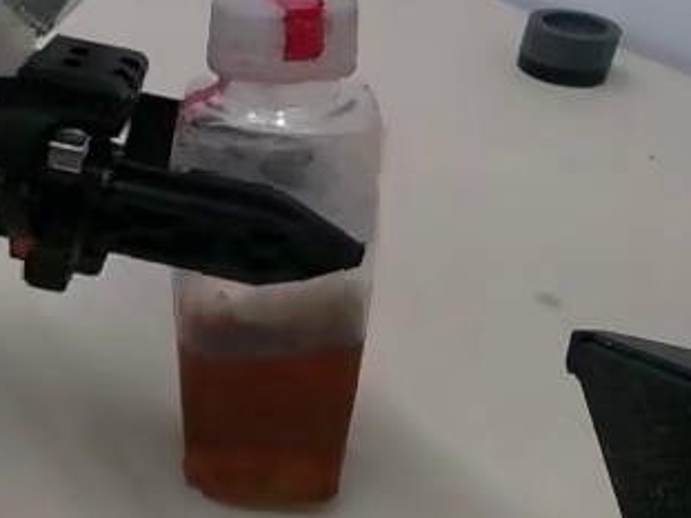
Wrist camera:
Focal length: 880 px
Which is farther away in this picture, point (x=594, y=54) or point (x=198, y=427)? Point (x=594, y=54), it's more distant.
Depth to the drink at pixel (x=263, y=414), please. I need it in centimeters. Approximately 26.5 centimeters.
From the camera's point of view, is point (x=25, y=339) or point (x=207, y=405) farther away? Point (x=25, y=339) is the more distant one.
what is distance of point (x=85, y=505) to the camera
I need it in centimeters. Its depth is about 26.7 centimeters.
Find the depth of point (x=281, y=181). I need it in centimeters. About 23.3 centimeters.
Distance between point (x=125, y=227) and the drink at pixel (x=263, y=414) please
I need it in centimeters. I get 7.3 centimeters.
